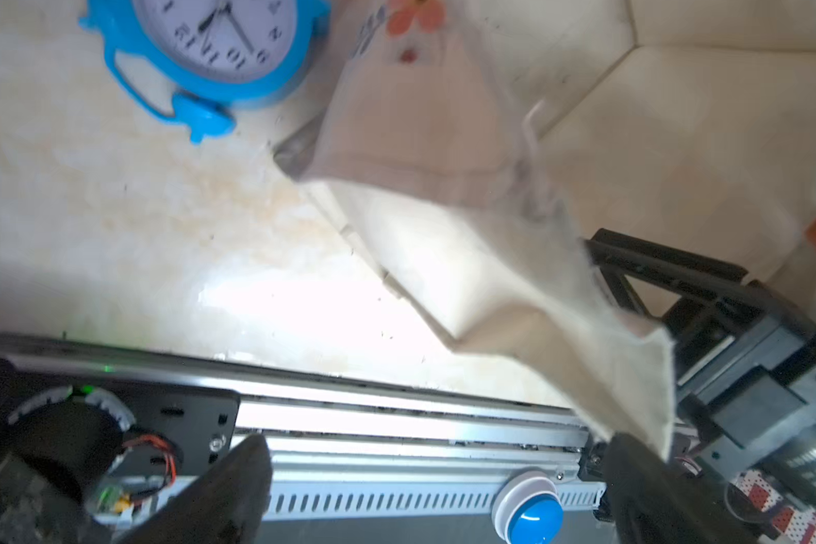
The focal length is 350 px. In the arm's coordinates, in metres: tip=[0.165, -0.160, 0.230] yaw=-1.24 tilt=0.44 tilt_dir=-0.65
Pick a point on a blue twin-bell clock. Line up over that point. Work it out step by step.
Blue twin-bell clock: at (209, 20)
Where the gripper would land: (341, 260)
Gap right in the picture ≈ -0.073 m
Gap up in the picture ≈ 0.156 m
Picture right, in the arm's axes = (cos(yaw), sin(yaw)) = (cos(-1.24), sin(-1.24)) = (0.325, -0.946)
Picture up, in the arm's axes = (-sin(yaw), cos(yaw)) = (0.946, 0.325)
Move = gap right · picture right + gap up · picture up = -0.073 · (0.325, -0.946) + 0.156 · (0.946, 0.325) = (0.124, 0.120) m
Goal = tip + move = (0.165, -0.160) + (0.124, 0.120) = (0.289, -0.040) m
Length of the move = √(0.124² + 0.120²) = 0.173 m
Lined up before the move (within 0.02 m)? 0.173 ≥ 0.02, so no
